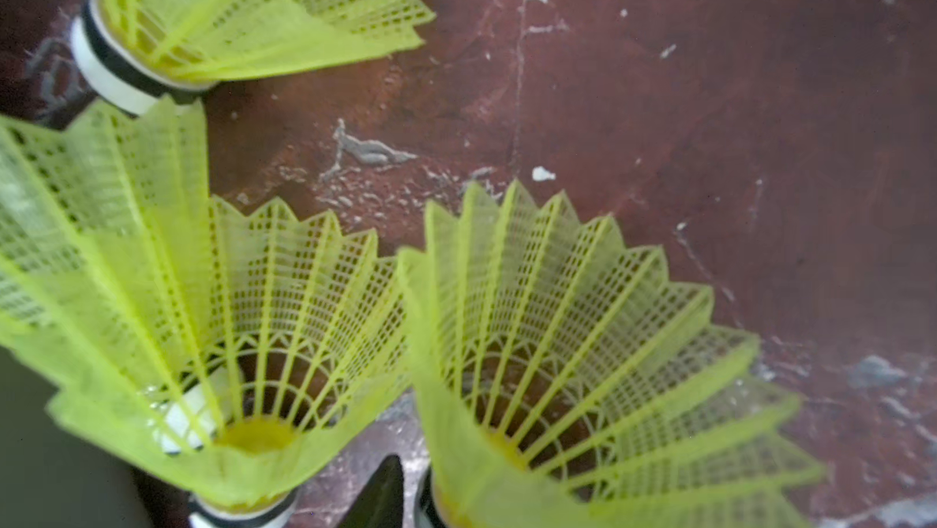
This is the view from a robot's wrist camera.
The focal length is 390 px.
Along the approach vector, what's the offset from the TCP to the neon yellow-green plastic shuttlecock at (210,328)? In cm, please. 2.0 cm.
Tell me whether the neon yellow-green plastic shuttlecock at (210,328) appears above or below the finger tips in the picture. Above.
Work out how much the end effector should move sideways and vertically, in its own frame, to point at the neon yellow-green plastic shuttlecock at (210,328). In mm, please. 75 mm to the left, 26 mm up.
